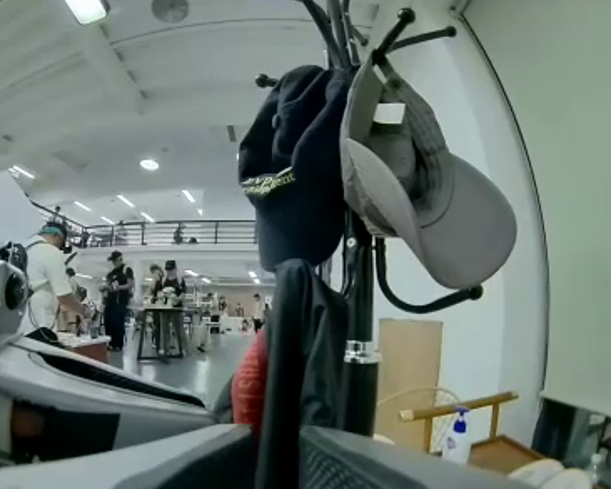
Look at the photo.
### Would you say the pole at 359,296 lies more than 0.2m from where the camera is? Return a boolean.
True

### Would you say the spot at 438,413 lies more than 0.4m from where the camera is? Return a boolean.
True

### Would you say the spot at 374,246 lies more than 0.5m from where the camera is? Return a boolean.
False

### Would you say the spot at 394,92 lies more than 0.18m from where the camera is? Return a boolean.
True

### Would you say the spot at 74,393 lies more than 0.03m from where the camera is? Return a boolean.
True

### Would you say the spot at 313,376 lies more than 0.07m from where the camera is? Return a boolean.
True

